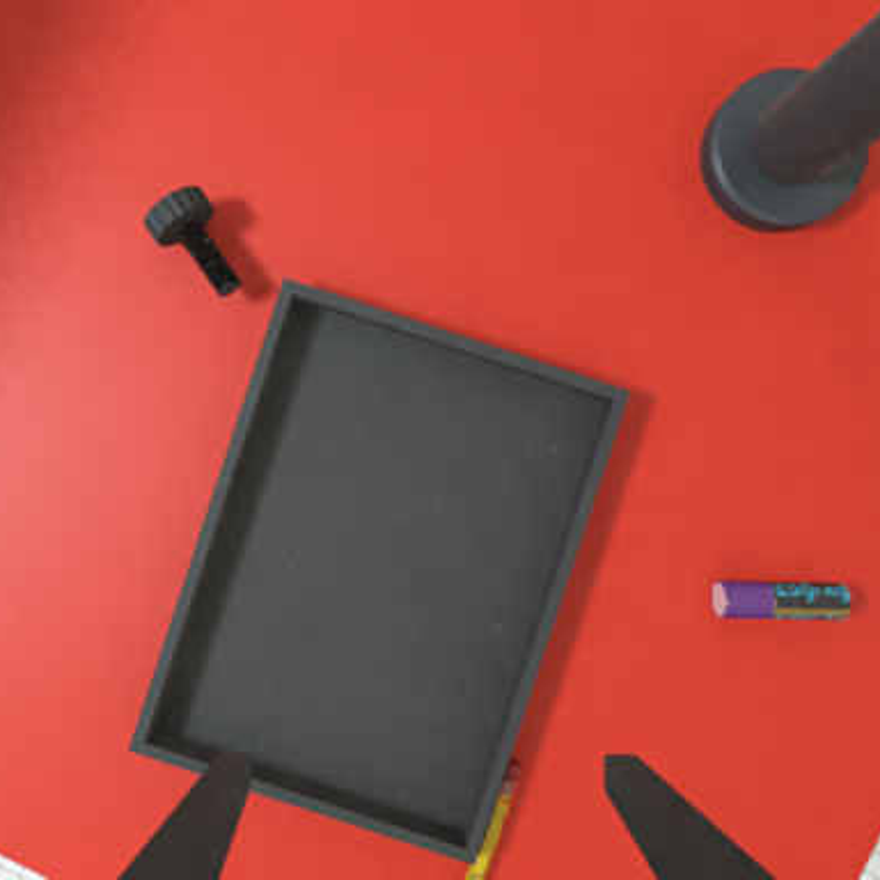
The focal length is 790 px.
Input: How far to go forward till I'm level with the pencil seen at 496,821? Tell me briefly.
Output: Still 29.9 centimeters.
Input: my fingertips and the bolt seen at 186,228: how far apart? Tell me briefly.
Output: Close to 36.3 centimeters.
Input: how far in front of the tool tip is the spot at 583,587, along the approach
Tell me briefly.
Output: Around 31.0 centimeters forward.
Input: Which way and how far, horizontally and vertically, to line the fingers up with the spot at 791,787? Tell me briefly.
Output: Roughly 23.3 centimeters right and 14.1 centimeters down.
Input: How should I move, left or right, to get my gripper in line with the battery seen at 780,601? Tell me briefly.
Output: Right.
